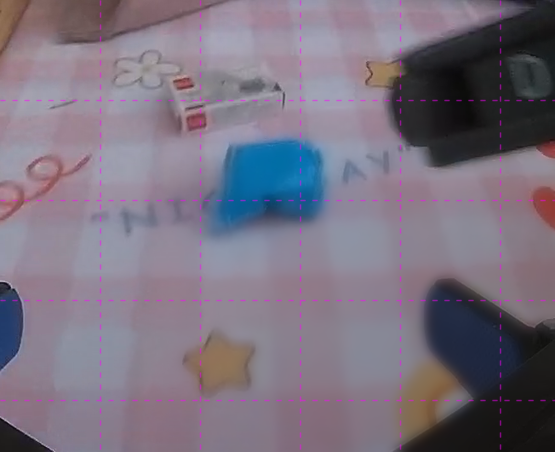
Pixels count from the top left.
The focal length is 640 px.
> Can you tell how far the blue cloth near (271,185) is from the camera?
265 millimeters
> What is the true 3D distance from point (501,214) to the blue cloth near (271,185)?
109 millimeters
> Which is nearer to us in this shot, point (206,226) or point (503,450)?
Point (503,450)
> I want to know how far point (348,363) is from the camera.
232 millimeters
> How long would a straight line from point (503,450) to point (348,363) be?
163 millimeters
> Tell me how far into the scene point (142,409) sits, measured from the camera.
215 millimeters
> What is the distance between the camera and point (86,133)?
308 millimeters
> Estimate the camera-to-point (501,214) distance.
285 millimeters
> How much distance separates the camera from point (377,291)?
254 millimeters
